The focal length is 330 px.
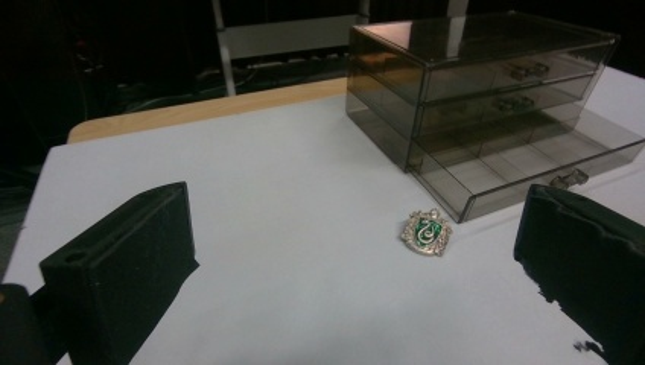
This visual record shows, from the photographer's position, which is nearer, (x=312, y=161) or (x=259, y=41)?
(x=312, y=161)

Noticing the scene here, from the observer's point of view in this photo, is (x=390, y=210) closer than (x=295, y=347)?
No

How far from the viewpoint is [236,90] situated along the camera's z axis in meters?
1.806

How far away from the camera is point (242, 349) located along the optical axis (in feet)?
0.630

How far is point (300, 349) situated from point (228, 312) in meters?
0.052

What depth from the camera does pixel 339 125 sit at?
0.393 meters

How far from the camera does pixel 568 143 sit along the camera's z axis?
36.3 cm

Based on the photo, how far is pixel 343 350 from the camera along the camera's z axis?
0.630 feet

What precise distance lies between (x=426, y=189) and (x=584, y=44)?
208mm

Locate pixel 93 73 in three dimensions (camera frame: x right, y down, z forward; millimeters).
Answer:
(-987, -470, 1410)

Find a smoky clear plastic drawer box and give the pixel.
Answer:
(487, 92)

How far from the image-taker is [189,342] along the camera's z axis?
195 millimetres

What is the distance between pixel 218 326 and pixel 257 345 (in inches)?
1.13

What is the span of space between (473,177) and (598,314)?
10.55 inches

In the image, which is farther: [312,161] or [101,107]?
[101,107]

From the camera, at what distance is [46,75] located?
1118mm

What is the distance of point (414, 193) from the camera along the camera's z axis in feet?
0.981

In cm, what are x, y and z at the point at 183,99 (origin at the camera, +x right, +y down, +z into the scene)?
(-72.3, -43.3, 170.8)
